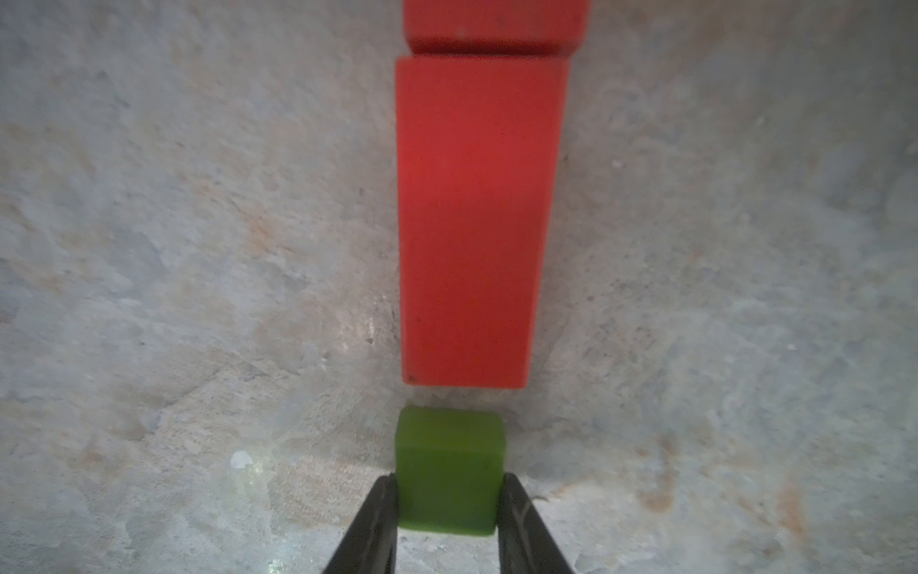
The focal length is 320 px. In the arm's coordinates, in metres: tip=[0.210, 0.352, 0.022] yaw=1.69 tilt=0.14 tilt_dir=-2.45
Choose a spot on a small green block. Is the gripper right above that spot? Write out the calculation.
Small green block: at (450, 467)
Where the gripper would land: (448, 485)
Error right in the image ≈ 0.001 m
Error up in the image ≈ 0.012 m
Image right, in the arm's axes = (cos(yaw), sin(yaw)) = (cos(1.69), sin(1.69)) = (-0.119, 0.993)
Image up, in the arm's axes = (-sin(yaw), cos(yaw)) = (-0.993, -0.119)
Move = error right × image right + error up × image up = 0.001 × (-0.119, 0.993) + 0.012 × (-0.993, -0.119) = (-0.012, 0.000) m
Goal = tip + move = (0.210, 0.352) + (-0.012, 0.000) = (0.198, 0.352) m
Length of the move = √((-0.012)² + 0.000²) = 0.012 m
Lined up (within 0.02 m)? 0.012 < 0.02, so yes
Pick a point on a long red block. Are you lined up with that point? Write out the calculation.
Long red block: at (476, 218)
Where the gripper would land: (448, 485)
Error right in the image ≈ 0.006 m
Error up in the image ≈ 0.073 m
Image right, in the arm's axes = (cos(yaw), sin(yaw)) = (cos(1.69), sin(1.69)) = (-0.119, 0.993)
Image up, in the arm's axes = (-sin(yaw), cos(yaw)) = (-0.993, -0.119)
Move = error right × image right + error up × image up = 0.006 × (-0.119, 0.993) + 0.073 × (-0.993, -0.119) = (-0.073, -0.003) m
Goal = tip + move = (0.210, 0.352) + (-0.073, -0.003) = (0.137, 0.349) m
Length of the move = √((-0.073)² + (-0.003)²) = 0.073 m
Lined up (within 0.02 m)? 0.073 ≥ 0.02, so no
